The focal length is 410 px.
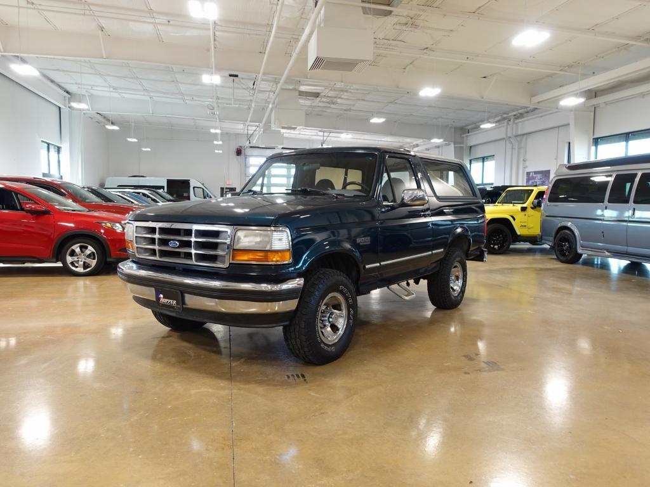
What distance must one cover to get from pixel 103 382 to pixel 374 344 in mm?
2305

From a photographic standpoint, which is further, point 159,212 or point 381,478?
point 159,212

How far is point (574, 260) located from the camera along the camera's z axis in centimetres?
905

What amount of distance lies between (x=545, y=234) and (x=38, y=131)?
17.3 m

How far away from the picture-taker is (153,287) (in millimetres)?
3168

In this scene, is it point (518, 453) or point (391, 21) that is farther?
point (391, 21)

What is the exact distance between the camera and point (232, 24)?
9750 mm

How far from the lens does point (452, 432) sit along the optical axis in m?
2.42

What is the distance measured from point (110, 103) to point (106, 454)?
19.5 metres

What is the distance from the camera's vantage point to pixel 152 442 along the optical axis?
226cm

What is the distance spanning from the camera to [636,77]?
12.6 m

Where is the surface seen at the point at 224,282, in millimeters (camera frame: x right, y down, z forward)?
(-705, 273, 2838)

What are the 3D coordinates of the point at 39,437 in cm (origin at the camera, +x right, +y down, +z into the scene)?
(-163, 111, 231)

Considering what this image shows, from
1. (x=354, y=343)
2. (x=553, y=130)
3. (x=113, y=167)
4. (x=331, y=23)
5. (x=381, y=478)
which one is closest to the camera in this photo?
(x=381, y=478)

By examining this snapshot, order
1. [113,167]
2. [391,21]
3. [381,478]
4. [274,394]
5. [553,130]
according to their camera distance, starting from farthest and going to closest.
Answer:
[113,167] → [553,130] → [391,21] → [274,394] → [381,478]

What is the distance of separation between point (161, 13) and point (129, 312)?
7.52m

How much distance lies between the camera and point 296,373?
3203mm

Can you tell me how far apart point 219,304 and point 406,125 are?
21.1 m

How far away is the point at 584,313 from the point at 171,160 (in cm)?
2544

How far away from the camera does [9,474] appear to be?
1997 millimetres

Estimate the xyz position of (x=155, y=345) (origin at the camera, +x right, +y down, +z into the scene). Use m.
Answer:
(-1.58, 0.95, 3.76)

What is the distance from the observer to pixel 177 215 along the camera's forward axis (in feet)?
10.3

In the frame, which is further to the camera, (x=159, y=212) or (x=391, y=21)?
(x=391, y=21)
